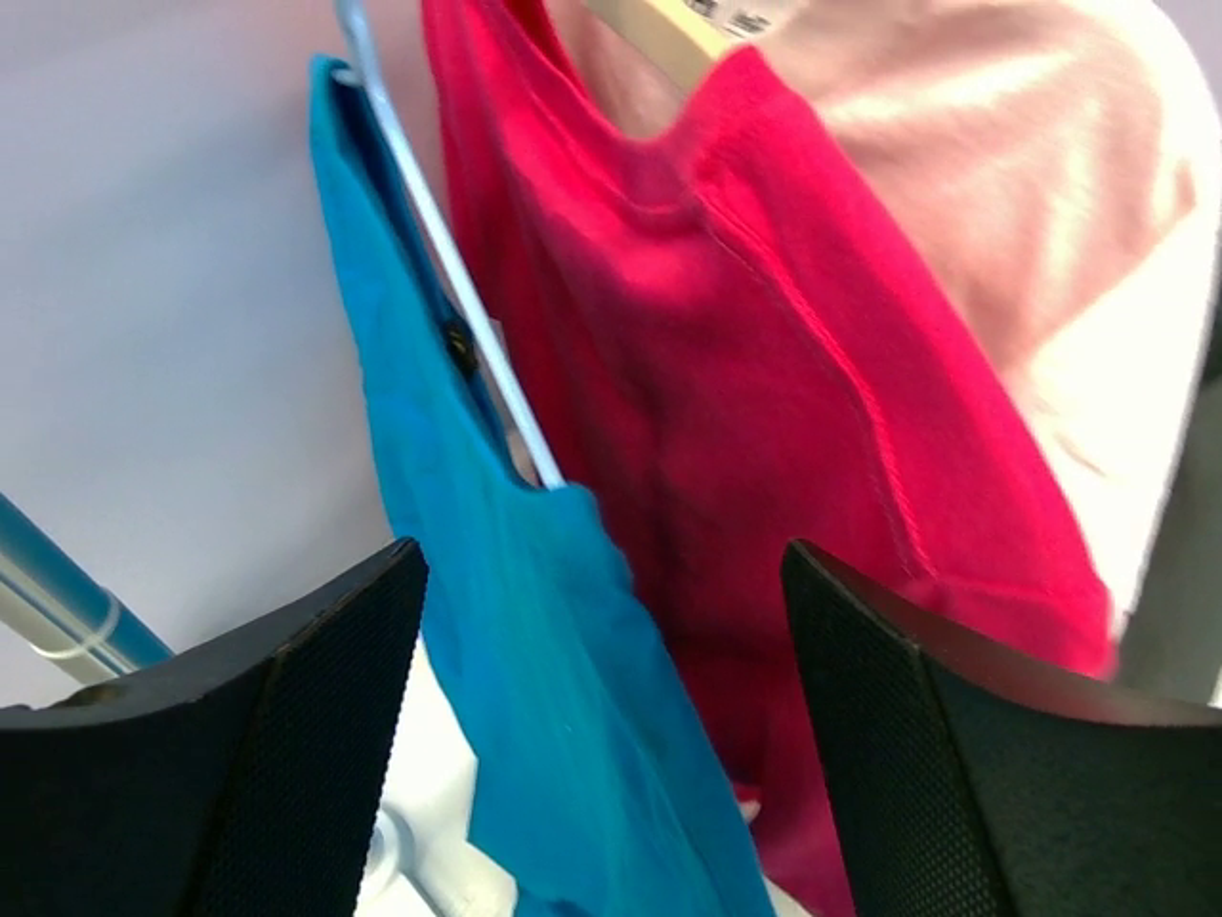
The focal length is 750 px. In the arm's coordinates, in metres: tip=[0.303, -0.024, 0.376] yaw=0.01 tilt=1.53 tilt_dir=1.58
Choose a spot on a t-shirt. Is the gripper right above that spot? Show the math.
T-shirt: pixel (745, 362)
Where the gripper would land: (604, 561)
Gap right in the image: about 0.038 m
Gap up in the image: about 0.073 m
Image right, in the arm's axes = (cos(yaw), sin(yaw)) = (cos(0.01), sin(0.01)) = (1.000, 0.010)
Image up, in the arm's axes = (-sin(yaw), cos(yaw)) = (-0.010, 1.000)
Move = gap right * image right + gap up * image up = 0.038 * (1.000, 0.010) + 0.073 * (-0.010, 1.000) = (0.037, 0.073) m
Target = tip + move = (0.303, -0.024) + (0.037, 0.073) = (0.340, 0.049) m
Length of the move = sqrt(0.037^2 + 0.073^2) = 0.082 m
Lined up (within 0.02 m)? 0.082 >= 0.02, so no
